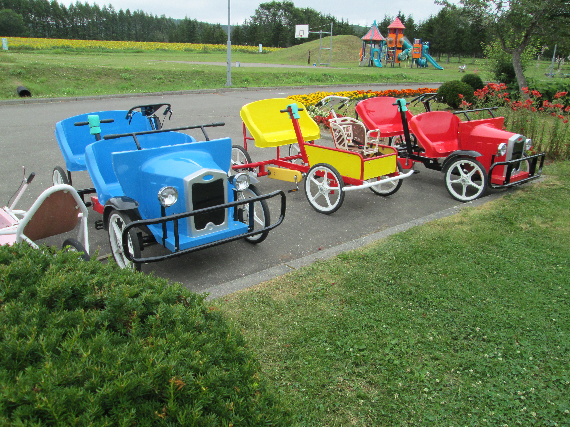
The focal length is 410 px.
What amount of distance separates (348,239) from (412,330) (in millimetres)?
2123

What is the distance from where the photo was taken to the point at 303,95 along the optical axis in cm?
1448

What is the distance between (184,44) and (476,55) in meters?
53.6

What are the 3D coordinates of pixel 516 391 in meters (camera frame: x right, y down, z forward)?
(1.46, 1.12, 2.60)

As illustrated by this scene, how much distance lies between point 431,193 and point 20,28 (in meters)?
81.6

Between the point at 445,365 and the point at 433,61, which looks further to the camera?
the point at 433,61

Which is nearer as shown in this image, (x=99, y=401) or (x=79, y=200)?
(x=99, y=401)

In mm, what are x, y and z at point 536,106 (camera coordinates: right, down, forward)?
(5972, -2547, 9852)

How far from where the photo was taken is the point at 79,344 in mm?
1533

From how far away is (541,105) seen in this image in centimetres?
1531

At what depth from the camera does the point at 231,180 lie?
4.60 meters

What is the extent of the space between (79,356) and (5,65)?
22.3m

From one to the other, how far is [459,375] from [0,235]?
13.1 ft

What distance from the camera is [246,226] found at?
441 cm

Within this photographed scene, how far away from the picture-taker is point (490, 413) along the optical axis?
8.04ft

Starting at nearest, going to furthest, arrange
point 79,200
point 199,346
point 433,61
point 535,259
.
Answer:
point 199,346
point 79,200
point 535,259
point 433,61

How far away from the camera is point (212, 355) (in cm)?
171

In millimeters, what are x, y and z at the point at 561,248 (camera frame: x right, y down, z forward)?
(3057, 392, 4578)

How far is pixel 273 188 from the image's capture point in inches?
283

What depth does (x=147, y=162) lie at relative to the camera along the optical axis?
4211 mm

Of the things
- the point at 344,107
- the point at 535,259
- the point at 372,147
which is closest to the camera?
the point at 535,259

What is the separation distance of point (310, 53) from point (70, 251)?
52728 mm
